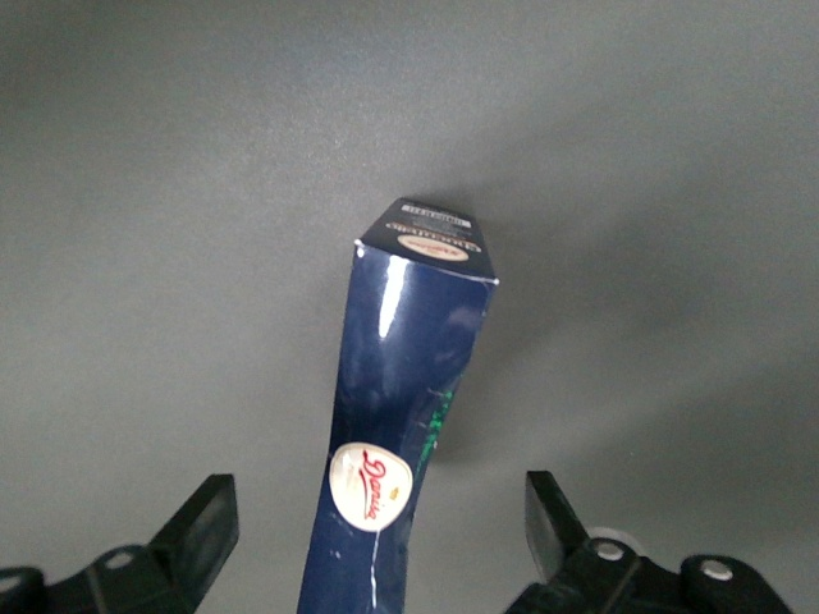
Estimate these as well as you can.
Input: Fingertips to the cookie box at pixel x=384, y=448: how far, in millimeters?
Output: ~31 mm
